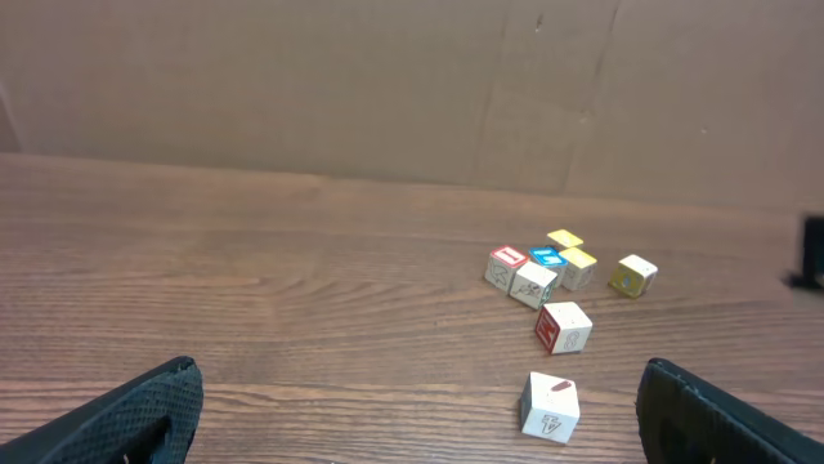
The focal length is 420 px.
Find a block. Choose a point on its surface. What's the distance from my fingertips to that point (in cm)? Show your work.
Where the fingertips would meet: at (410, 381), depth ~ 9.5 cm
Block: at (550, 411), depth ~ 26.3 cm
Forward = object depth - fingertip depth = 26.3 - 9.5 = 16.8 cm
Right of the fingertips ~ 8.7 cm
Down from the fingertips ~ 7.9 cm
Distance = sqrt(forward**2 + right**2 + down**2) = sqrt(16.8**2 + 8.7**2 + 7.9**2) = 20.5 cm
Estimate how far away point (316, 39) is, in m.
0.525
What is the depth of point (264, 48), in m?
0.526
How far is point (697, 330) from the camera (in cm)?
39.6
